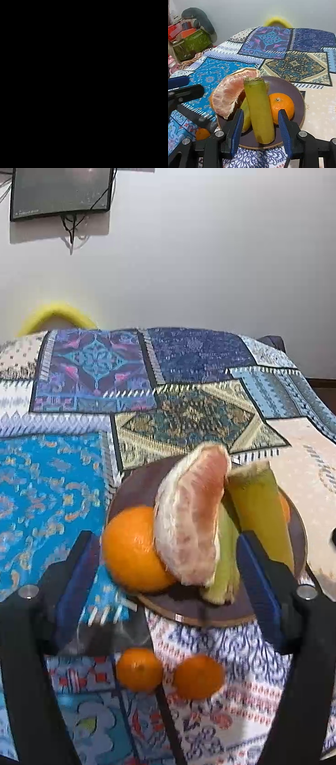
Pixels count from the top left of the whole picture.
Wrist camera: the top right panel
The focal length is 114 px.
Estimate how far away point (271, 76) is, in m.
0.31
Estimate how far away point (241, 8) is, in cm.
111.1
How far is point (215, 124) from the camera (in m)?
0.24
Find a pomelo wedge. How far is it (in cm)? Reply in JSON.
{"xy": [228, 95], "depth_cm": 19.2}
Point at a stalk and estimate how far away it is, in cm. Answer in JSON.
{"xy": [260, 110], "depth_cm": 17.0}
